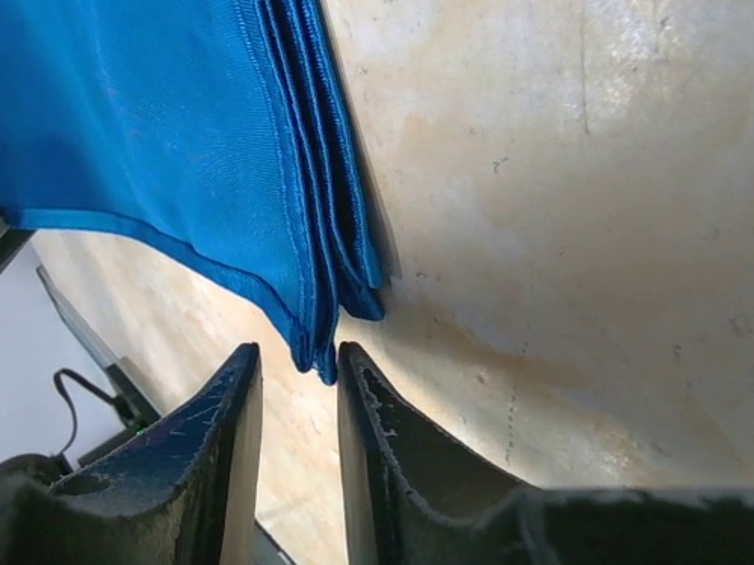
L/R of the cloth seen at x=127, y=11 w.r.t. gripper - Left.
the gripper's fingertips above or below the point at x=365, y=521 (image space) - Above.
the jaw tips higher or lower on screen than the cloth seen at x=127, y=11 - Lower.
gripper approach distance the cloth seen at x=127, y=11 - 0.077 metres.
